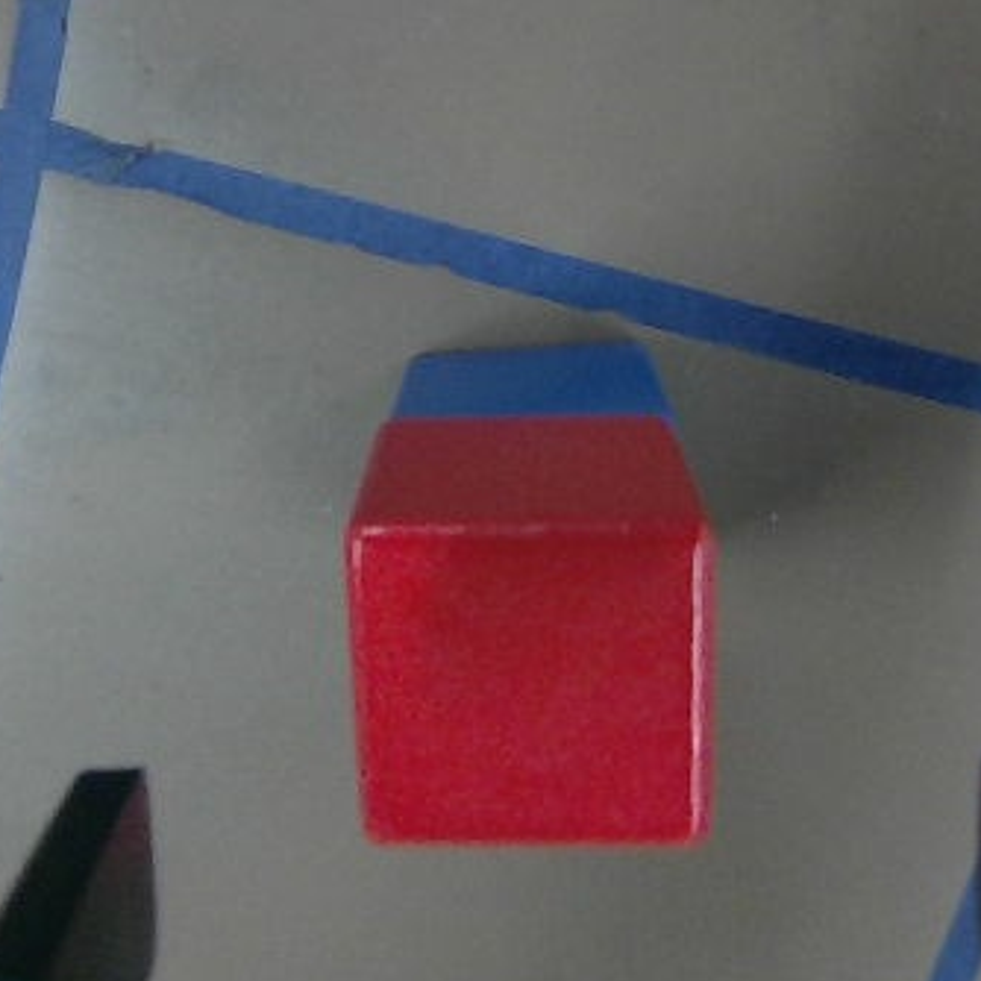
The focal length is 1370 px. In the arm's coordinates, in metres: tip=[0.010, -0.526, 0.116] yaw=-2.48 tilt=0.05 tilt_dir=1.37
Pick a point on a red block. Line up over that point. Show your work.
Red block: pixel (530, 550)
Where the gripper would land: (550, 694)
Error right in the image ≈ -0.002 m
Error up in the image ≈ 0.020 m
Image right, in the arm's axes = (cos(yaw), sin(yaw)) = (cos(-2.48), sin(-2.48)) = (-0.789, -0.614)
Image up, in the arm's axes = (-sin(yaw), cos(yaw)) = (0.614, -0.789)
Move = error right × image right + error up × image up = -0.002 × (-0.789, -0.614) + 0.020 × (0.614, -0.789) = (0.014, -0.015) m
Target = tip + move = (0.010, -0.526) + (0.014, -0.015) = (0.024, -0.541) m
Length of the move = √(0.014² + (-0.015)²) = 0.021 m
Lined up to begin with (within 0.02 m)? 0.021 ≥ 0.02, so no
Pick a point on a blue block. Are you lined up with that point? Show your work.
Blue block: pixel (577, 380)
Where the gripper would land: (550, 694)
Error right in the image ≈ 0.008 m
Error up in the image ≈ 0.029 m
Image right, in the arm's axes = (cos(yaw), sin(yaw)) = (cos(-2.48), sin(-2.48)) = (-0.789, -0.614)
Image up, in the arm's axes = (-sin(yaw), cos(yaw)) = (0.614, -0.789)
Move = error right × image right + error up × image up = 0.008 × (-0.789, -0.614) + 0.029 × (0.614, -0.789) = (0.011, -0.028) m
Target = tip + move = (0.010, -0.526) + (0.011, -0.028) = (0.021, -0.554) m
Length of the move = √(0.011² + (-0.028)²) = 0.030 m
Lined up (within 0.02 m)? 0.030 ≥ 0.02, so no
